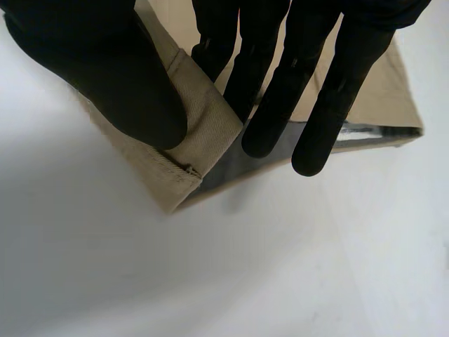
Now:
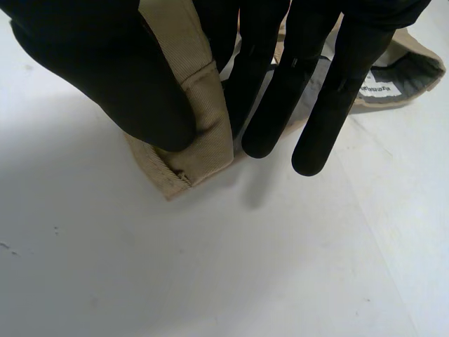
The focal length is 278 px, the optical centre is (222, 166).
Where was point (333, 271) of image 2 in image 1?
[292, 241]
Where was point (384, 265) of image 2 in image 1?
[339, 242]
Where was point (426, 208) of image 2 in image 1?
[388, 197]
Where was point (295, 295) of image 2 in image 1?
[255, 257]
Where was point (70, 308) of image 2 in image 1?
[73, 247]
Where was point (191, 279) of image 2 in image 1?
[168, 235]
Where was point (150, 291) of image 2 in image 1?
[135, 241]
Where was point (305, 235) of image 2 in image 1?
[270, 210]
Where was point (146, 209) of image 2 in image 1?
[136, 178]
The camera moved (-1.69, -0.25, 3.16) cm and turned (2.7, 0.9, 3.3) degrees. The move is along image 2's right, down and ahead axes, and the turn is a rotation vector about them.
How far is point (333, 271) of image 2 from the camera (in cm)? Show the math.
Match in image 1: (292, 241)
Lens distortion: small
With the camera's turn undone = (292, 241) rotated by (-2.7, -0.9, -3.3) degrees = (293, 251)
Disparity in x = 293 − 333 = -40 px
Pixels from centre = 293 − 222 = 71 px
Depth = (focal length × move right − pixels from centre × move ahead) ÷ disparity = (278 × (-1.69) − 71 × 3.16) ÷ (-40) = (-469.82 − 224.36) ÷ (-40) = -694.18 ÷ (-40) = 17.4 cm
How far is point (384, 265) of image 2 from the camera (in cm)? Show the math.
Match in image 1: (339, 242)
Lens distortion: small
With the camera's turn undone = (339, 242) rotated by (-2.7, -0.9, -3.3) degrees = (340, 249)
Disparity in x = 340 − 384 = -44 px
Pixels from centre = 340 − 222 = 118 px
Depth = (focal length × move right − pixels from centre × move ahead) ÷ disparity = (278 × (-1.69) − 118 × 3.16) ÷ (-44) = (-469.82 − 372.88) ÷ (-44) = -842.7 ÷ (-44) = 19.2 cm
